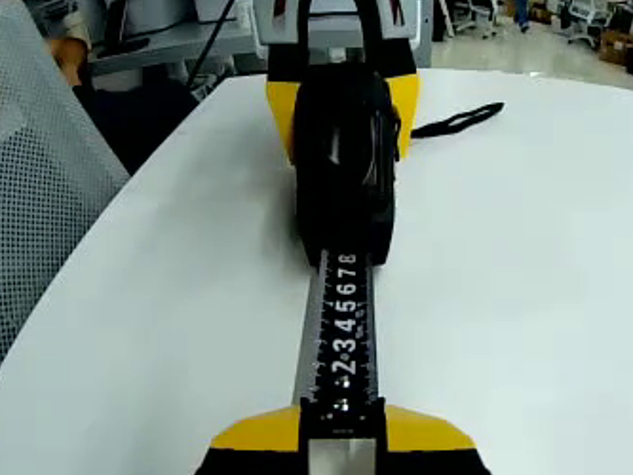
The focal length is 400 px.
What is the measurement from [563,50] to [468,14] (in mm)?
1144

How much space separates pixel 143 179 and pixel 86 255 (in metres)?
0.09

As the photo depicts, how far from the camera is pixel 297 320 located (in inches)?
6.93

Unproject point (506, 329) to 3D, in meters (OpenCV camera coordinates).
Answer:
(0.082, 0.041, 0.159)

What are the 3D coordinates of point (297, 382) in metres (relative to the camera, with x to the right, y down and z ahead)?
(-0.008, 0.056, 0.149)

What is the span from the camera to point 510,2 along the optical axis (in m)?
4.19

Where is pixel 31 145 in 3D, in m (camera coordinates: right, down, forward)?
(-0.203, -0.062, 0.227)

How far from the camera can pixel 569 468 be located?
0.11m

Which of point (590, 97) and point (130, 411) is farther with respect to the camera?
point (590, 97)

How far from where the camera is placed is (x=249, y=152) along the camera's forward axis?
304mm

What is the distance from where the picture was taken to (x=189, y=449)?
0.425ft

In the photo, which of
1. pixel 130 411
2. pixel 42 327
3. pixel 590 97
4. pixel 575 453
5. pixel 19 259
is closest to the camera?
pixel 575 453

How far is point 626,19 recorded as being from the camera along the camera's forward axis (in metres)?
3.02

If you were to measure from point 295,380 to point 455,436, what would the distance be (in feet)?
0.27

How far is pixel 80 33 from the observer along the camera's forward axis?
1.04 metres

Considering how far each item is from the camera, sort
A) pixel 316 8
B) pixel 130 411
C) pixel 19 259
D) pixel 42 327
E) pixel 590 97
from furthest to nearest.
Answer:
1. pixel 316 8
2. pixel 590 97
3. pixel 19 259
4. pixel 42 327
5. pixel 130 411

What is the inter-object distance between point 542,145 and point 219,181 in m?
0.26

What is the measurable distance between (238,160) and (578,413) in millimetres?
270

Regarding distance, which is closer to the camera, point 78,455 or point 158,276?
point 78,455

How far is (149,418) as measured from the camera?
0.14 m

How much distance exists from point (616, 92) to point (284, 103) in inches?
18.49

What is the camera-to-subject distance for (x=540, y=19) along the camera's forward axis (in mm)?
4202

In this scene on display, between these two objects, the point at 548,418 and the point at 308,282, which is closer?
the point at 548,418
